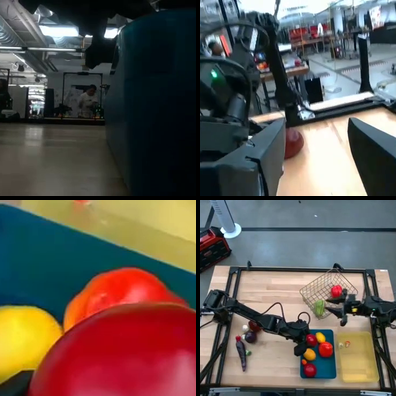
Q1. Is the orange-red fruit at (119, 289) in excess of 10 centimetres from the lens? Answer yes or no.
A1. yes

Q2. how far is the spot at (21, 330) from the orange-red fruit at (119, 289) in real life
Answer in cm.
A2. The distance of the orange-red fruit at (119, 289) from the spot at (21, 330) is about 5.5 centimetres.

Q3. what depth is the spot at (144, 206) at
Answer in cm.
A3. The camera is separated from the spot at (144, 206) by 36.7 centimetres.

